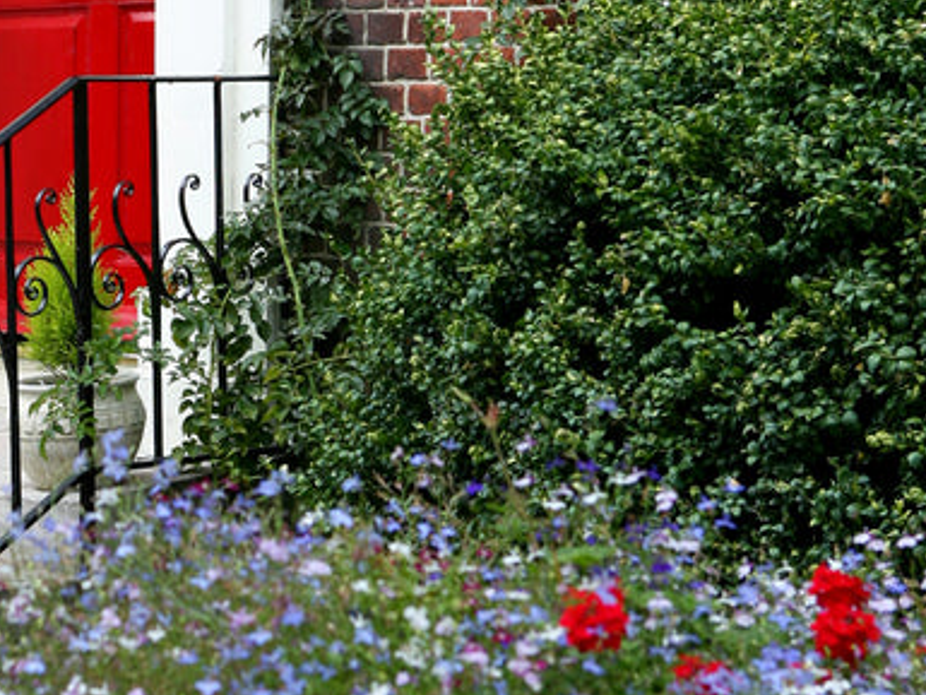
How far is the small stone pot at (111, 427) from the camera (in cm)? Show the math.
Opposite edges: (21, 469), (146, 410)
Real size ≈ 29.1 cm
Apparent size = √((146 − 21)² + (469 − 410)²) = 138 px
Focal length ≈ 2890 px
Depth = focal length × real size / apparent size = 2890 × 29.1 / 138 = 609.4 cm
